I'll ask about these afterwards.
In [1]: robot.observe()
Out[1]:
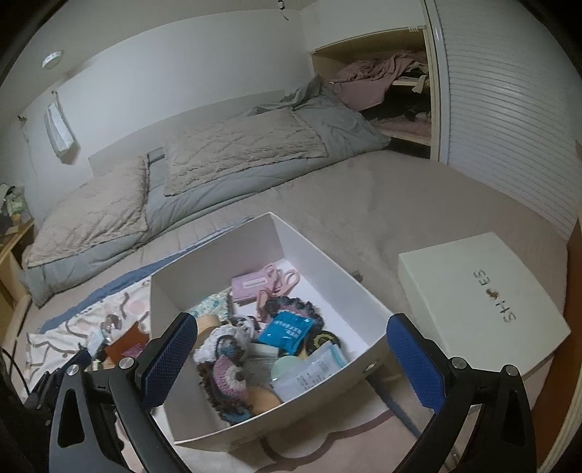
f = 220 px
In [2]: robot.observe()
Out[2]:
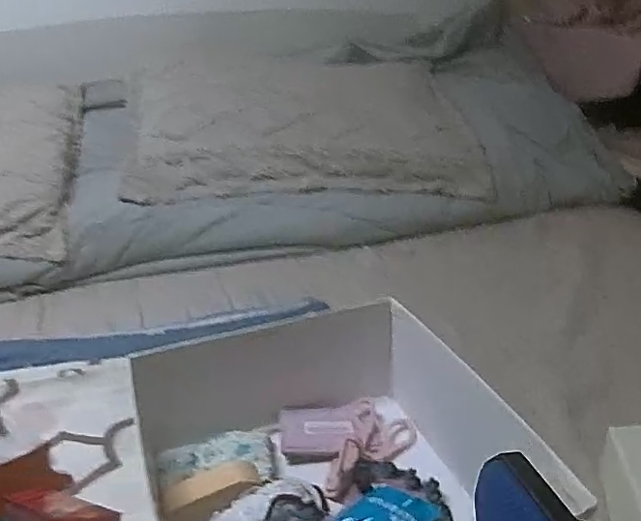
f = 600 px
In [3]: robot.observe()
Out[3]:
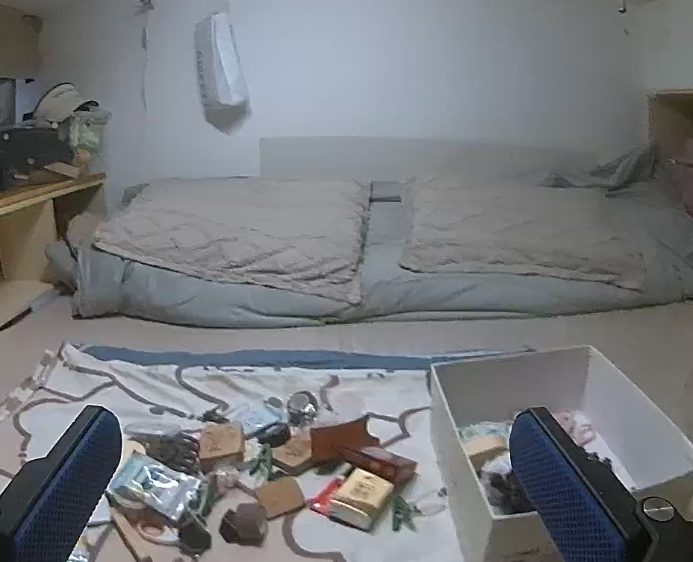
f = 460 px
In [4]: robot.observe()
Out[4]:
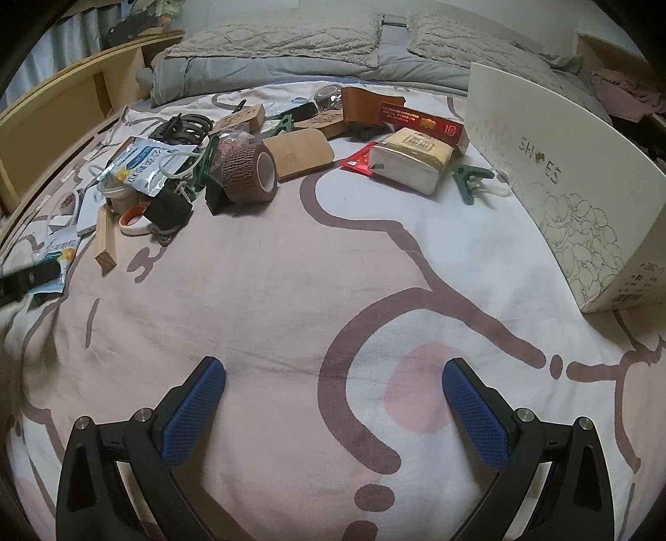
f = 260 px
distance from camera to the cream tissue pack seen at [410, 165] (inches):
6.5
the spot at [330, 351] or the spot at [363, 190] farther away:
spot at [363, 190]
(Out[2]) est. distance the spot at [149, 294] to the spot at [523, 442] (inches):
25.1
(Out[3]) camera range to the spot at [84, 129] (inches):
47.3
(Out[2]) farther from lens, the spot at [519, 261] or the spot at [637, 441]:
spot at [519, 261]
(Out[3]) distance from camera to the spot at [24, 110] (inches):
50.3
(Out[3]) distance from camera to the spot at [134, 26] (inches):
49.2
